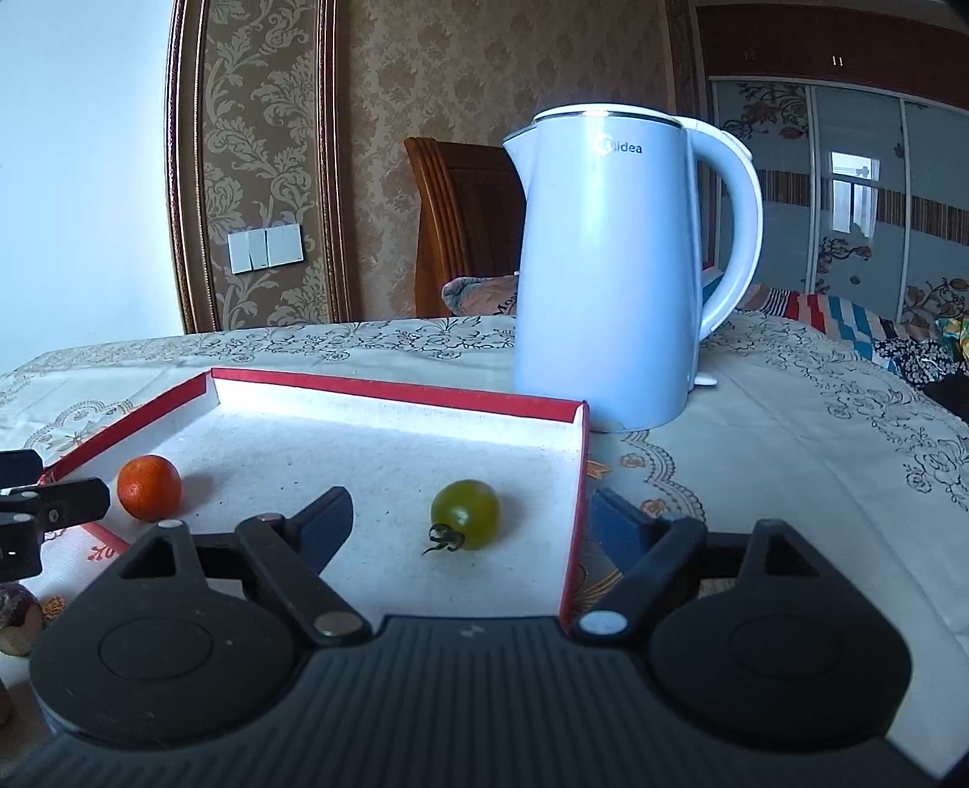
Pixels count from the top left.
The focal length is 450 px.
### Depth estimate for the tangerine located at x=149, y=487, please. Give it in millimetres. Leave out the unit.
206

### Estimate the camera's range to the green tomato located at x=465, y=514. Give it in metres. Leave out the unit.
0.195

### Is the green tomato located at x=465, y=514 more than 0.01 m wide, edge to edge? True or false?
true

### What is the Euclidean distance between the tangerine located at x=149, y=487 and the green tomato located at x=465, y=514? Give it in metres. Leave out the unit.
0.182

